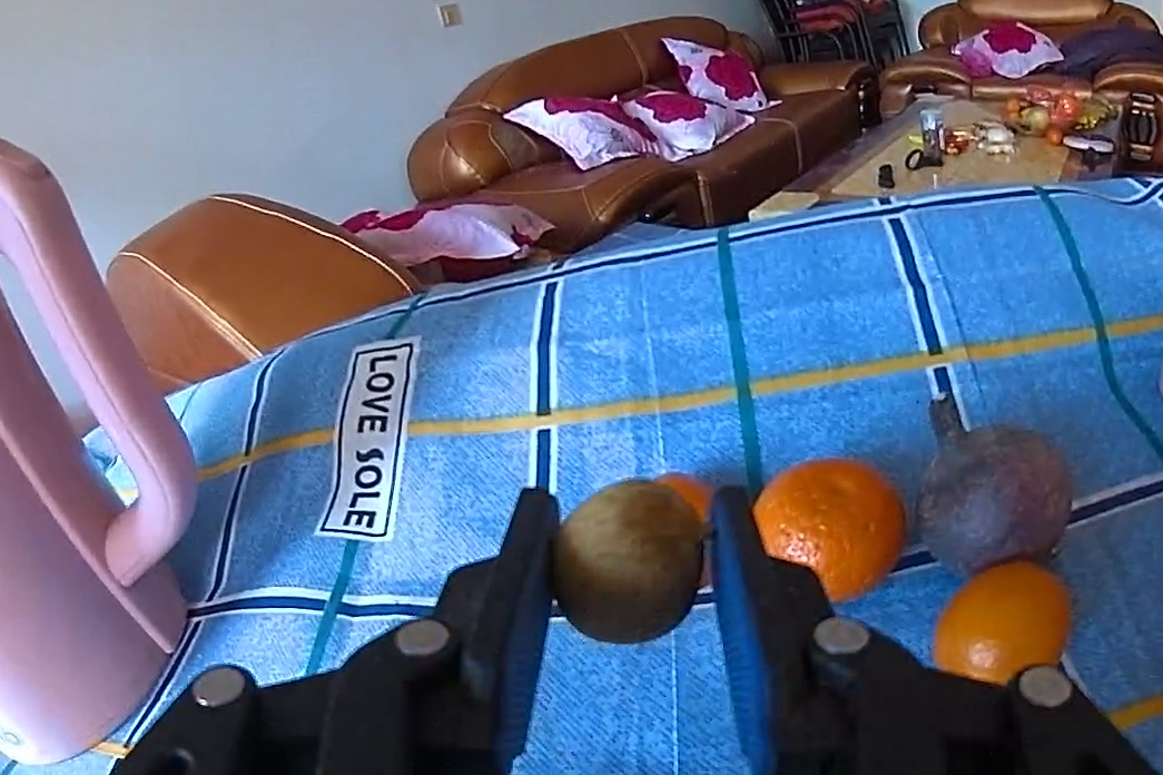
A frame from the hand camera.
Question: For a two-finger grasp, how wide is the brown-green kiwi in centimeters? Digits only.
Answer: 2.4

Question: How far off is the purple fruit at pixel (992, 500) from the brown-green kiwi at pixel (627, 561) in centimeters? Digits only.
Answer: 11.4

